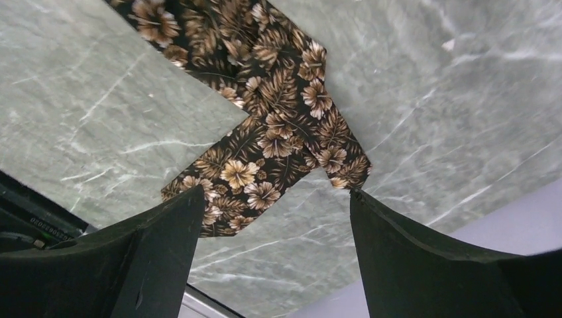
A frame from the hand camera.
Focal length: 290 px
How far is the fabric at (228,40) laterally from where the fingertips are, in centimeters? left 2.7 cm
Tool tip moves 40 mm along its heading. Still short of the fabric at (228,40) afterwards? yep
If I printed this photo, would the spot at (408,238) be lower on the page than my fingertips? yep
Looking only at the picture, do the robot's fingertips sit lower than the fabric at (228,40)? yep
